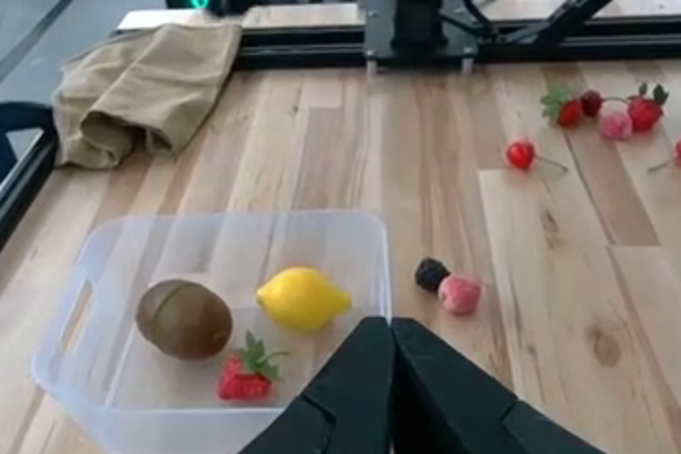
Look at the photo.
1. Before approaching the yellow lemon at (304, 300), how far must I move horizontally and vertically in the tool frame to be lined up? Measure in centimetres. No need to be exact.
It's 4 cm left and 13 cm down.
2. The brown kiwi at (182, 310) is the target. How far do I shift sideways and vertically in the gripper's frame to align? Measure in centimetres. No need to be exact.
You'd move 11 cm left and 12 cm down.
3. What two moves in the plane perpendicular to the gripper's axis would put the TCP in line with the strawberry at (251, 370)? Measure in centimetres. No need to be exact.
It's 7 cm left and 17 cm down in the gripper's frame.
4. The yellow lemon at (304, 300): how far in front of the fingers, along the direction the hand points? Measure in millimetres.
Roughly 289 mm.
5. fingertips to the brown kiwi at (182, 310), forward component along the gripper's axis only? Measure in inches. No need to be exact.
11 in forward.
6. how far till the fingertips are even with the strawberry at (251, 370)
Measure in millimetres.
Approx. 267 mm.
